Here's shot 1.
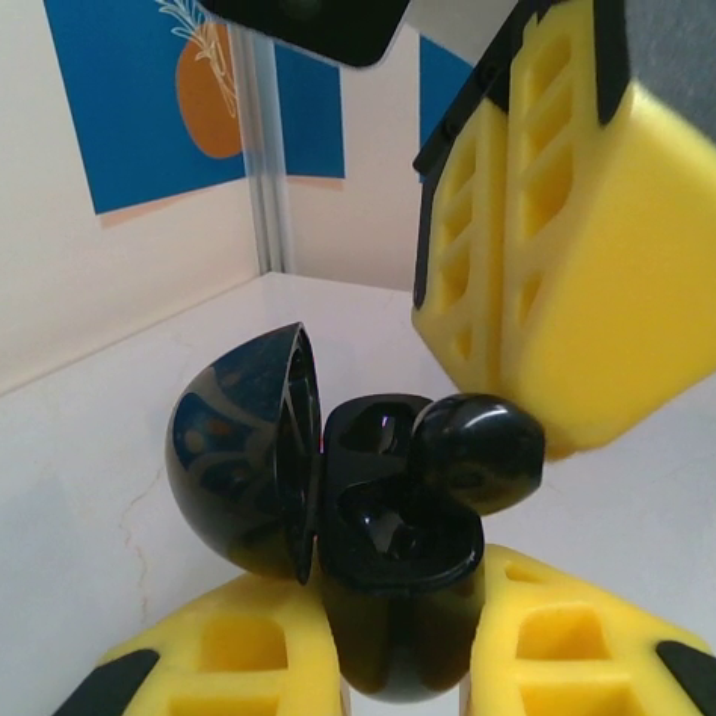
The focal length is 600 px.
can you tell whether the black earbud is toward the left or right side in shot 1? right
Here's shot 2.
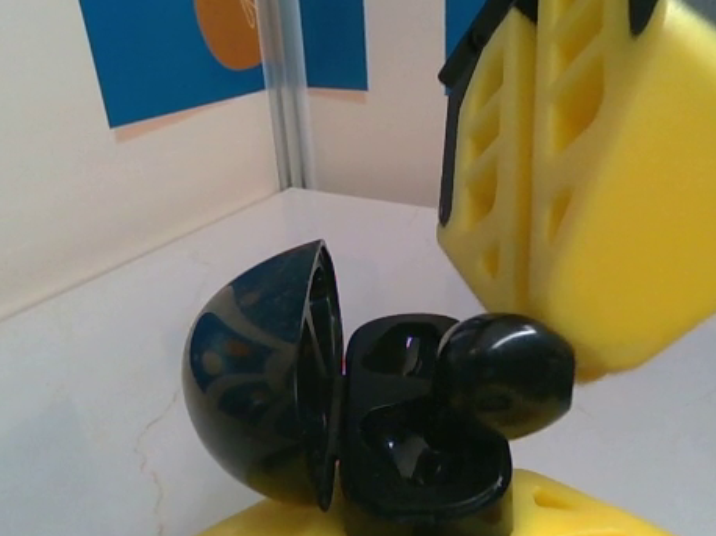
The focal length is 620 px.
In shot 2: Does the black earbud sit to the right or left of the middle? right
